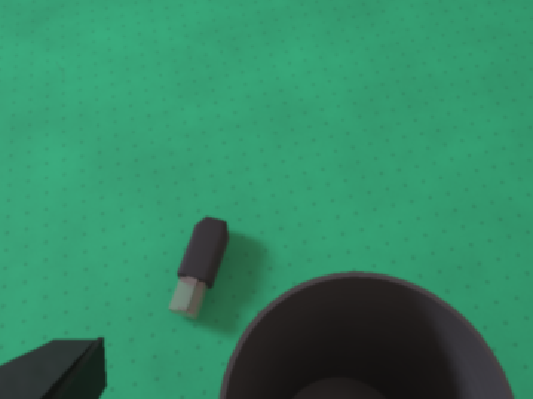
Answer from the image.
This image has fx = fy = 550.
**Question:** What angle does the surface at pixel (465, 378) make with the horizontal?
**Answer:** About 84 degrees

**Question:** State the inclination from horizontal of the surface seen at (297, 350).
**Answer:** About 83 degrees

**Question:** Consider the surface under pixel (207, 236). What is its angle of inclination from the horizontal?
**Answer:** About 0 degrees

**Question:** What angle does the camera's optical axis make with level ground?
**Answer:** About 61 degrees

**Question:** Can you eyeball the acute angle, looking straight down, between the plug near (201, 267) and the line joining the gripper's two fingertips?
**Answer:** About 75 degrees

